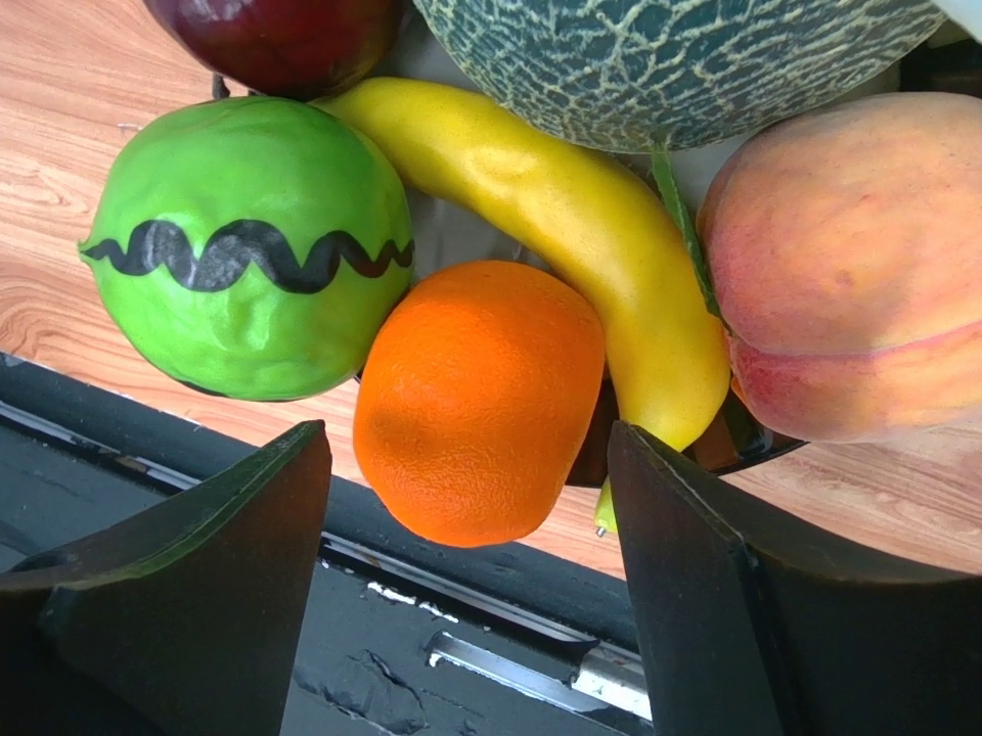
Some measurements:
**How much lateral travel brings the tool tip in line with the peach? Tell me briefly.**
Estimate: 77 mm right.

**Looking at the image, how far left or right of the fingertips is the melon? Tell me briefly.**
Looks like 34 mm right.

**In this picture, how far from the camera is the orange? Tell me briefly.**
I'd estimate 142 mm.

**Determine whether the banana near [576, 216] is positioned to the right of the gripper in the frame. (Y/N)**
Y.

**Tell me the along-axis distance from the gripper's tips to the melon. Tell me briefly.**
21 mm from the fingertips.

